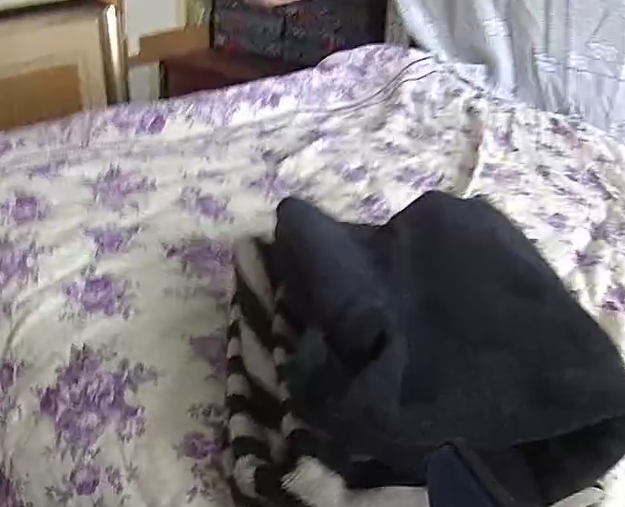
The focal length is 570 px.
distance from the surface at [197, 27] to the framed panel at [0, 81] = 60 cm.
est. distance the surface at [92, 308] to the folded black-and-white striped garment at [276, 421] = 18 cm.
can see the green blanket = No.
